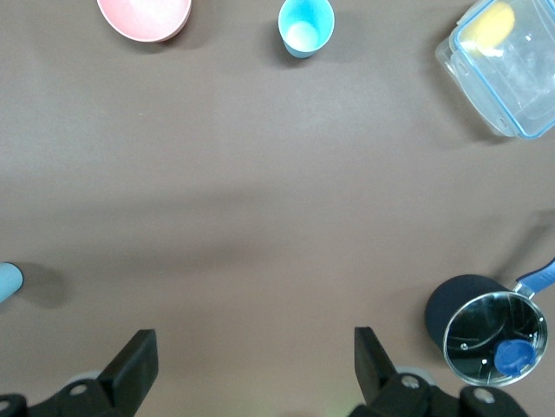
Q: Identify the one closer to the camera: the surface at (152, 372) or the surface at (340, 395).
A: the surface at (340, 395) B: the surface at (152, 372)
A: B
Q: Give me the depth of the surface at (63, 44).
A: 32 cm B: 11 cm C: 54 cm D: 19 cm
A: C
Q: Compute the depth of the surface at (140, 393) in camera coordinates.
A: 13 cm B: 26 cm
A: A
Q: What's the camera depth reading for the surface at (270, 25)?
A: 53 cm B: 101 cm C: 15 cm D: 28 cm
A: A
Q: I'd like the distance from the camera to the surface at (150, 183).
A: 38 cm B: 58 cm
A: B
Q: what is distance of the surface at (278, 301) to the camera
A: 29 cm B: 62 cm
A: B
